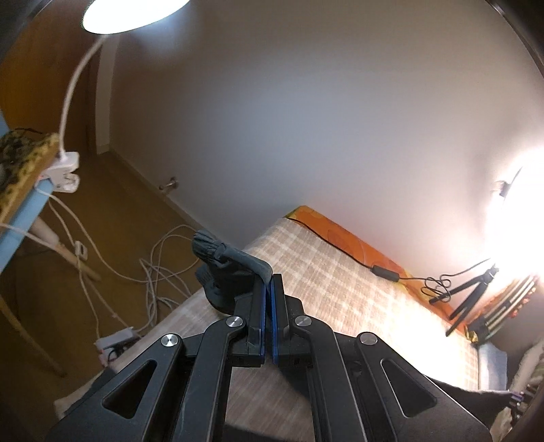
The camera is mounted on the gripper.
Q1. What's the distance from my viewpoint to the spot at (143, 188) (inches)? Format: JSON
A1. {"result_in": 33.6}

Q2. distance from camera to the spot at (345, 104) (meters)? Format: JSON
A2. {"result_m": 0.358}

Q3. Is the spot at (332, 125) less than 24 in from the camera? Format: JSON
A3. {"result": true}

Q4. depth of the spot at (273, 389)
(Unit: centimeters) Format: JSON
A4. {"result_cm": 17.6}

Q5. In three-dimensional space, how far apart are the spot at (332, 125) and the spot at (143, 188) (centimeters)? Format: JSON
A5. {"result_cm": 86.2}

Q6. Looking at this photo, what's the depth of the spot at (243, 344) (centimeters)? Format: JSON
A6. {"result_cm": 7.0}

